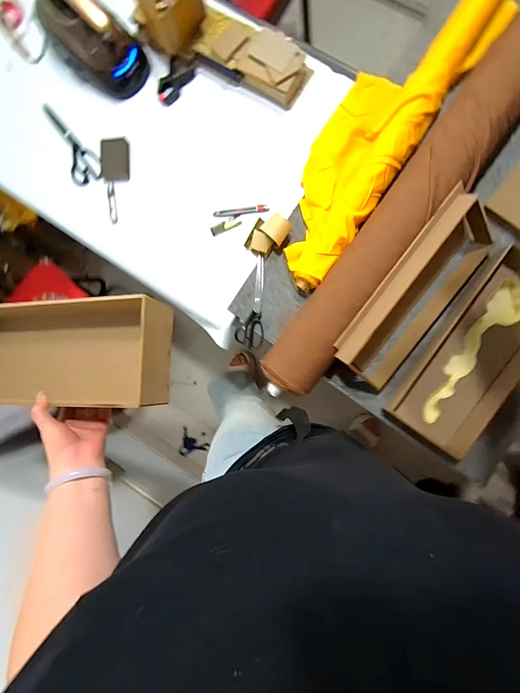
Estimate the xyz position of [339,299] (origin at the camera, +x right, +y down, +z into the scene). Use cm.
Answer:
(16.3, -9.5, 63.4)

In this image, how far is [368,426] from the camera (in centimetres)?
136.7

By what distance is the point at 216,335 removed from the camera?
80.2cm

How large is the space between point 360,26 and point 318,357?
6.352 ft

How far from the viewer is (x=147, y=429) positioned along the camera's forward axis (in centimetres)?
151.5

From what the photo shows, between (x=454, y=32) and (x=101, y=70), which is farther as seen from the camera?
(x=101, y=70)

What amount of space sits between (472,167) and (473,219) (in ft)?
0.330

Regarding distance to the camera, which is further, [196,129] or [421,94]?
[196,129]

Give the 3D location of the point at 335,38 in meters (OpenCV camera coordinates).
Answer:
(0.404, -1.637, 1.644)

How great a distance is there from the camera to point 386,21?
151.9 centimetres

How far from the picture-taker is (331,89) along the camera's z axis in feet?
2.483

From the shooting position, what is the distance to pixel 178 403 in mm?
1575

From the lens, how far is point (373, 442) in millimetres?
1328

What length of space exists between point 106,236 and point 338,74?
70.5 cm

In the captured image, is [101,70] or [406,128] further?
[101,70]

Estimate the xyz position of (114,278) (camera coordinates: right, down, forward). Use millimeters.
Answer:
(-740, -345, 1569)

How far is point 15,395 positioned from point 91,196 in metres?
0.530

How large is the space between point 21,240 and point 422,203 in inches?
70.81

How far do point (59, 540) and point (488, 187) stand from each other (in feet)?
3.501

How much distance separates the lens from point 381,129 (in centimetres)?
71.2

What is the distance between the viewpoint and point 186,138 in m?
0.794
